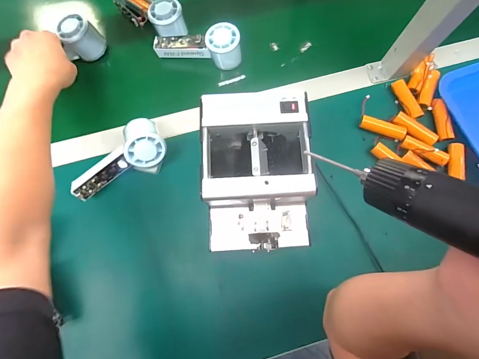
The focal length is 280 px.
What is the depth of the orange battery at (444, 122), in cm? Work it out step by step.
Endpoints: (437, 98), (446, 140)
Actual span ≈ 7.0 cm
Span in pixels = √((446 − 437)² + (140 − 98)²) = 43 px
Distance = focal length × actual span / span in pixels = 280 × 7.0 / 43 = 45.6 cm
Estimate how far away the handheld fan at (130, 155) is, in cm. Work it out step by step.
Endpoints: (155, 123), (82, 201)
Actual span ≈ 16.1 cm
Span in pixels = √((155 − 82)² + (201 − 123)²) = 107 px
Distance = focal length × actual span / span in pixels = 280 × 16.1 / 107 = 42.1 cm
